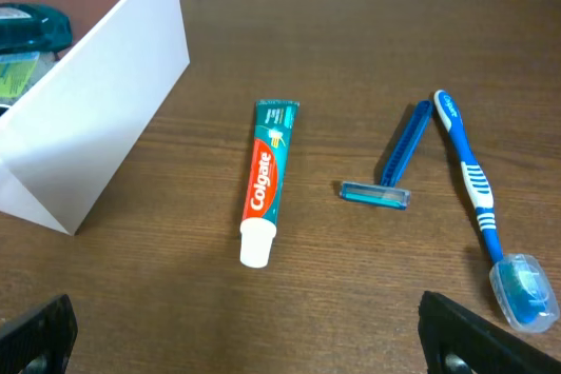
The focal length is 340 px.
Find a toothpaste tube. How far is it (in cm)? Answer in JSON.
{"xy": [275, 111], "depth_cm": 26.0}
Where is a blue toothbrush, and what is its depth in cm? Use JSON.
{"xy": [521, 286], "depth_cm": 17.2}
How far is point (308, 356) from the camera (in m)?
0.176
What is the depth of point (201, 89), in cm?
29.9
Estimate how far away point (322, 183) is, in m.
0.237
